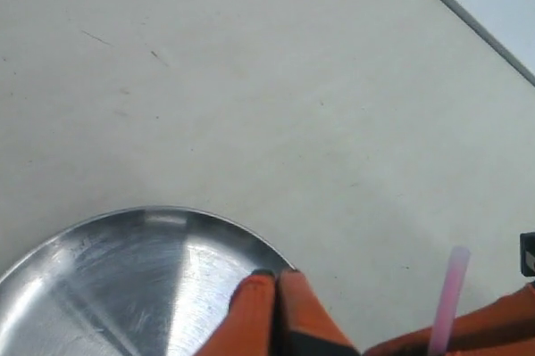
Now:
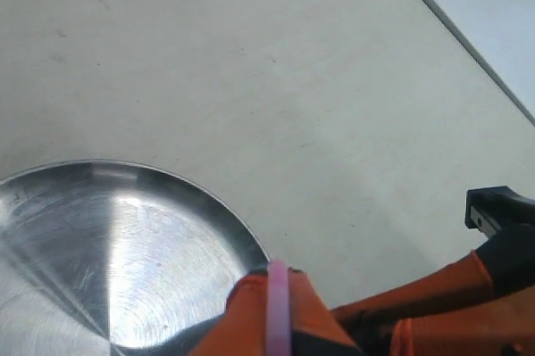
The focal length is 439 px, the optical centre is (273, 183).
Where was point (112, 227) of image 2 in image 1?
[167, 270]
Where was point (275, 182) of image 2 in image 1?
[324, 223]
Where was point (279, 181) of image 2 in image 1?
[327, 222]
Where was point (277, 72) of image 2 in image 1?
[324, 115]
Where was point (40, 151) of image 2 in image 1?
[103, 199]
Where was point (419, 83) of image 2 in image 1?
[473, 118]
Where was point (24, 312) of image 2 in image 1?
[85, 353]
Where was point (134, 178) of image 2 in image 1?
[184, 222]
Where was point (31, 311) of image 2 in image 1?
[91, 353]
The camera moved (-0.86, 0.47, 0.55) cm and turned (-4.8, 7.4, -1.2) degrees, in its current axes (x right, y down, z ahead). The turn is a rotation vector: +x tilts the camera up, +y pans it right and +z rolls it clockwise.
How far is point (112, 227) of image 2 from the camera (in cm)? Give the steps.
Match in image 1: (167, 270)
Lens distortion: small
Corrected for the turn = (167, 270) rotated by (4.8, -7.4, 1.2) degrees = (105, 232)
Parallax in x = 105 - 112 = -7 px, too small to triangulate
Estimated depth ≈ 32.7 cm
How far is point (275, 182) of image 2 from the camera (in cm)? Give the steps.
Match in image 1: (324, 223)
Lens distortion: small
Corrected for the turn = (324, 223) rotated by (4.8, -7.4, 1.2) degrees = (266, 186)
Parallax in x = 266 - 275 = -9 px, too small to triangulate
Estimated depth ≈ 41.1 cm
